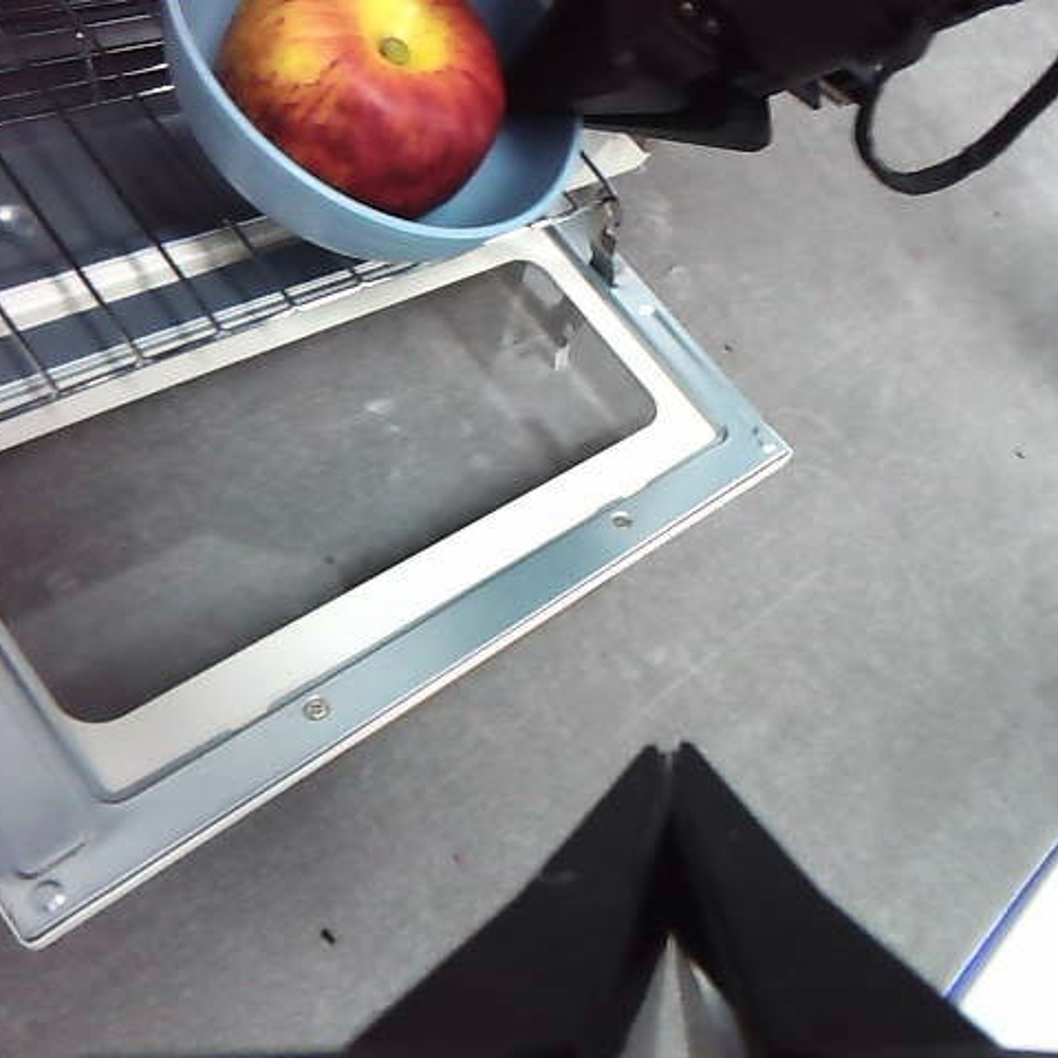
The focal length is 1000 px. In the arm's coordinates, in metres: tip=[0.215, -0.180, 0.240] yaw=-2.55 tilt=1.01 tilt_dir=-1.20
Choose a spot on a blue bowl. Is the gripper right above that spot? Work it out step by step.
Blue bowl: pixel (439, 241)
Where the gripper would land: (436, 1050)
Error right in the image ~ -0.041 m
Error up in the image ~ 0.183 m
Image right, in the arm's axes = (cos(yaw), sin(yaw)) = (cos(-2.55), sin(-2.55)) = (-0.830, -0.558)
Image up, in the arm's axes = (-sin(yaw), cos(yaw)) = (0.558, -0.830)
Move = error right * image right + error up * image up = -0.041 * (-0.830, -0.558) + 0.183 * (0.558, -0.830) = (0.136, -0.129) m
Target = tip + move = (0.215, -0.180) + (0.136, -0.129) = (0.351, -0.309) m
Length of the move = sqrt(0.136**2 + (-0.129)**2) = 0.187 m
Lined up (within 0.02 m)? 0.187 >= 0.02, so no
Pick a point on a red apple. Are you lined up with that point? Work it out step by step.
Red apple: pixel (369, 89)
Where the gripper would land: (436, 1050)
Error right in the image ~ -0.066 m
Error up in the image ~ 0.205 m
Image right, in the arm's axes = (cos(yaw), sin(yaw)) = (cos(-2.55), sin(-2.55)) = (-0.830, -0.558)
Image up, in the arm's axes = (-sin(yaw), cos(yaw)) = (0.558, -0.830)
Move = error right * image right + error up * image up = -0.066 * (-0.830, -0.558) + 0.205 * (0.558, -0.830) = (0.169, -0.133) m
Target = tip + move = (0.215, -0.180) + (0.169, -0.133) = (0.384, -0.313) m
Length of the move = sqrt(0.169**2 + (-0.133)**2) = 0.215 m
Lined up (within 0.02 m)? 0.215 >= 0.02, so no
